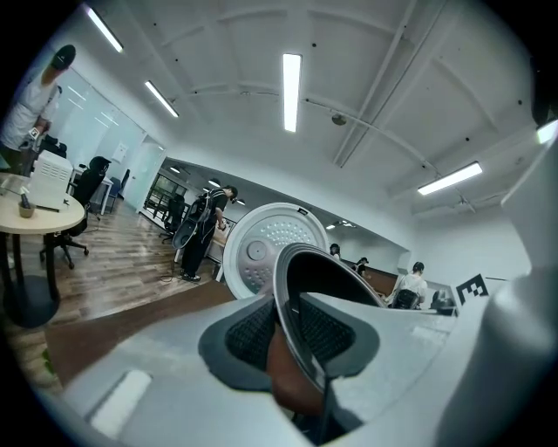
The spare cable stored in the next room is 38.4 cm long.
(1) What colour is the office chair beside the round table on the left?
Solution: Black
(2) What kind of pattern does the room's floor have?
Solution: Wood-look planks
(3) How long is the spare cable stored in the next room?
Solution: 38.4 cm
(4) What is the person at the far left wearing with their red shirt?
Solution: The person at the far left is wearing a white shirt, not a red one.
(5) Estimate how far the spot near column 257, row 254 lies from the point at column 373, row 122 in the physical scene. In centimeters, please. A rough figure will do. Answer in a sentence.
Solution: The Euclidean distance from the point at column 373, row 122 to the spot near column 257, row 254 measures 256 cm.
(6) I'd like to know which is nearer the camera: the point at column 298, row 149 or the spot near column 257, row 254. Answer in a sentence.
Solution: Of the two, the point at column 298, row 149 and the spot near column 257, row 254, the one nearest the camera is the spot near column 257, row 254.
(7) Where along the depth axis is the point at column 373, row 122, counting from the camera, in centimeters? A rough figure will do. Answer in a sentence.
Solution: Seen from the camera, the point at column 373, row 122 lies at a depth of 149 cm.
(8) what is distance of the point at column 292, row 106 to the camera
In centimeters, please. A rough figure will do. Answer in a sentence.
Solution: The distance between the lens and the point at column 292, row 106 is 138 cm.
